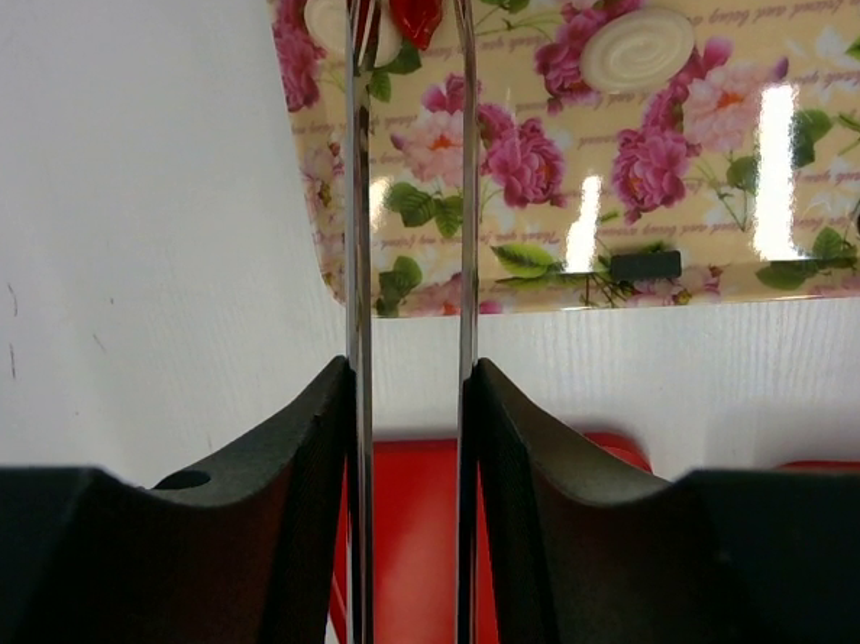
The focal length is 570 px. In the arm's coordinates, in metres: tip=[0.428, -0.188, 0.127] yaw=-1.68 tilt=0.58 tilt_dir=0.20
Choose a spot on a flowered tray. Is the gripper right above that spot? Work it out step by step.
Flowered tray: at (743, 165)
Spot straight below the gripper: (461, 270)
Error right in the image: about 0.106 m
Error up in the image: about 0.047 m
Image right, in the arm's axes = (cos(yaw), sin(yaw)) = (cos(-1.68), sin(-1.68)) = (-0.109, -0.994)
Image up, in the arm's axes = (-sin(yaw), cos(yaw)) = (0.994, -0.109)
Move = error right * image right + error up * image up = 0.106 * (-0.109, -0.994) + 0.047 * (0.994, -0.109) = (0.035, -0.110) m
New position = tip + move = (0.428, -0.188) + (0.035, -0.110) = (0.463, -0.298) m
Length of the move = sqrt(0.035^2 + (-0.110)^2) = 0.115 m
Lined up (within 0.02 m)? 0.115 >= 0.02, so no
